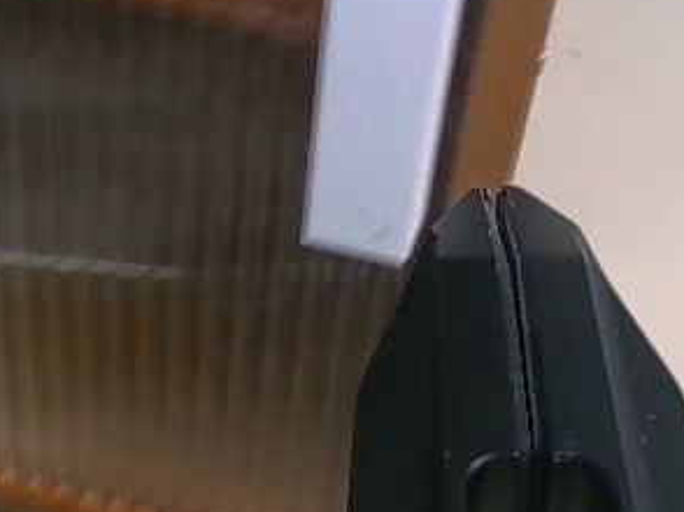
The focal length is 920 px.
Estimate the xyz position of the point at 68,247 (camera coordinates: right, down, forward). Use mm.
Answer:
(-61, -2, 213)

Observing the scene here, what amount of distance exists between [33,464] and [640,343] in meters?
0.22

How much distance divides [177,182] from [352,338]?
0.166 ft

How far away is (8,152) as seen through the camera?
0.20 meters

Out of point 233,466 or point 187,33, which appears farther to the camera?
point 233,466

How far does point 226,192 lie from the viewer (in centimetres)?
19.1

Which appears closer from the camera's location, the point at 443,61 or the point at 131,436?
the point at 443,61

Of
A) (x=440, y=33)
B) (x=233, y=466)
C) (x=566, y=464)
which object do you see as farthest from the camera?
(x=233, y=466)

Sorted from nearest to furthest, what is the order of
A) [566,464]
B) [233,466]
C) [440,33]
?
[566,464], [440,33], [233,466]

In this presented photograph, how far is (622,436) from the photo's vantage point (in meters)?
0.07

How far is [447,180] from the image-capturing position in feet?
0.56

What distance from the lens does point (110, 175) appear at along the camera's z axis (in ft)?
0.65

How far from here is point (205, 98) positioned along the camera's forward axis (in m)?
0.18

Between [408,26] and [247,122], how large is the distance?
0.162 feet

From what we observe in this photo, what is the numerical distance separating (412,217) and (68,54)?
0.08 metres

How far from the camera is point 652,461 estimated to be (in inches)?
2.82

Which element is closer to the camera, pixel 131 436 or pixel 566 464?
pixel 566 464

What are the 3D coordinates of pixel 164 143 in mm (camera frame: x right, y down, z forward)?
(-36, -23, 188)

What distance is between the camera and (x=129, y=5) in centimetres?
17.3

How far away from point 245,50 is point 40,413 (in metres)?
0.13

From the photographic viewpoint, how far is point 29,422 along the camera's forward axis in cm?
25.2

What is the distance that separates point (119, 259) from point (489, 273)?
14.0 centimetres

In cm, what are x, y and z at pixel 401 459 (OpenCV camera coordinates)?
(0.5, 1.6, 7.5)
